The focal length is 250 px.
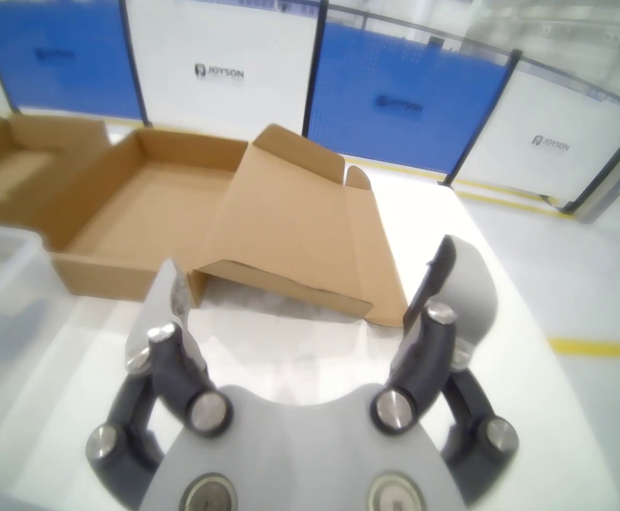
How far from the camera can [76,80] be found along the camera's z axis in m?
1.934

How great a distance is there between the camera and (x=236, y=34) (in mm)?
1704

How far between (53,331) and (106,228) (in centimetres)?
16.1

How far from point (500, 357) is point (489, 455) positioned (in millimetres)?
324

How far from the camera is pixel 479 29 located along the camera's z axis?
5.288 feet

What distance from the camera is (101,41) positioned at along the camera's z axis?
172.9 cm

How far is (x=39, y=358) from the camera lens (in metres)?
0.223

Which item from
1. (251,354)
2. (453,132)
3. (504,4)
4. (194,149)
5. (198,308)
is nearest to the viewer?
(251,354)

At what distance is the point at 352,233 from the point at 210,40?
225.6 centimetres

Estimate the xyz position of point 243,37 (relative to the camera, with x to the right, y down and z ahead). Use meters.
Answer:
(-0.505, -1.645, 1.715)

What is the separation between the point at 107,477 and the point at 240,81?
2462 mm

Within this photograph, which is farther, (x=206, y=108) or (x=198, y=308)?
(x=206, y=108)

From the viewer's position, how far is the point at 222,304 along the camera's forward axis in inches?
11.61

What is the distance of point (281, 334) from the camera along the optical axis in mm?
283

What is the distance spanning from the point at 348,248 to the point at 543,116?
2.856 metres

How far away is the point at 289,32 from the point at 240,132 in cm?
90.5

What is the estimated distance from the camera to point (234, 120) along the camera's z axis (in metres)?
2.173

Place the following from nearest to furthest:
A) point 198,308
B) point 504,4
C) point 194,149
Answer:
point 198,308, point 194,149, point 504,4

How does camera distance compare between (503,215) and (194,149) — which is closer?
(194,149)

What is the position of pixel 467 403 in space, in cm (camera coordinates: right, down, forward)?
(4.6, 4.4, 7.1)

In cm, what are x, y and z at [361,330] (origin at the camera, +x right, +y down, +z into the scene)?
(6.1, 9.3, 30.1)

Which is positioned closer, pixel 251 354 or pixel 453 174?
pixel 251 354

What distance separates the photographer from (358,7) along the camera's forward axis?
158.1 centimetres
